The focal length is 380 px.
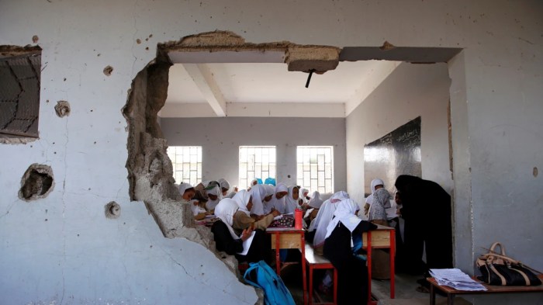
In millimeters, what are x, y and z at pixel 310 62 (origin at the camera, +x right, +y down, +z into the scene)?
(345, -793, 3365)

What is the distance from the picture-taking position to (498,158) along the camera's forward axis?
10.8ft

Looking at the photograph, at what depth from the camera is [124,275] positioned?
3168 mm

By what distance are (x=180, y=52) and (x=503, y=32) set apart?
288 cm

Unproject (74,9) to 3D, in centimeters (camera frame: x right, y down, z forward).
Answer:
(-175, -127, 339)

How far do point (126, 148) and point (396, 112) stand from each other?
17.3 feet

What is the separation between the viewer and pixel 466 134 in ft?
10.9

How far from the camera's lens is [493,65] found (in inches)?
133

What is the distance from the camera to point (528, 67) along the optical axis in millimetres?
3393

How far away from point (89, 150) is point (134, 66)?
81 centimetres

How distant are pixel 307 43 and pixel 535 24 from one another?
2.07 m

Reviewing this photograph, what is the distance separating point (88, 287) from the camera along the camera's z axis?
316cm

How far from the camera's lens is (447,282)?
2873mm

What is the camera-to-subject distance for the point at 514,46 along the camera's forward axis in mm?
3400

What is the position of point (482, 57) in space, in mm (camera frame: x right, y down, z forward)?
(1869, -837, 3375)

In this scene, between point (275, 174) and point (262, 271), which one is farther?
point (275, 174)

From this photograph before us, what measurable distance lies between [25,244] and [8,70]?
1.61 meters

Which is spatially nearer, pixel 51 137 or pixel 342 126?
pixel 51 137

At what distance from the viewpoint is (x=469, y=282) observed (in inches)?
113

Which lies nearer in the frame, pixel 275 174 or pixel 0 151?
pixel 0 151

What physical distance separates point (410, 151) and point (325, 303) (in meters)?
3.16
